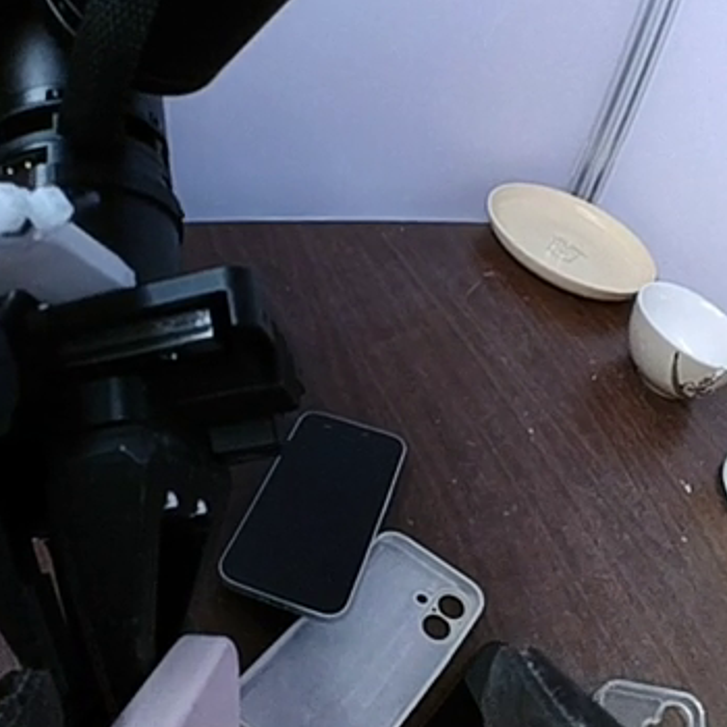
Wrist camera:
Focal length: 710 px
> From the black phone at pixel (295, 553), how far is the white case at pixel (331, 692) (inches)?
The distance is about 3.1 inches.
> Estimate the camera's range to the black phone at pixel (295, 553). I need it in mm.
About 364 millimetres.
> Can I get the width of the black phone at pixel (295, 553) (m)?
Approximately 0.071 metres.
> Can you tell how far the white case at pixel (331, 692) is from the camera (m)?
I'd say 0.313 metres.
